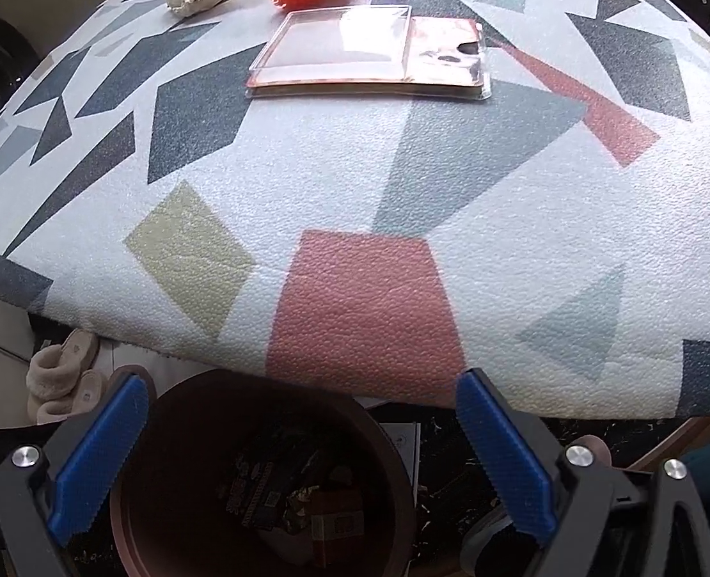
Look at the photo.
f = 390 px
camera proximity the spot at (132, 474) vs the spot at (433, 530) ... the spot at (132, 474)
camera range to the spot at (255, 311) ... 16.5 cm
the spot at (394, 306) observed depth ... 15.6 cm
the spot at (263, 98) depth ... 23.3 cm
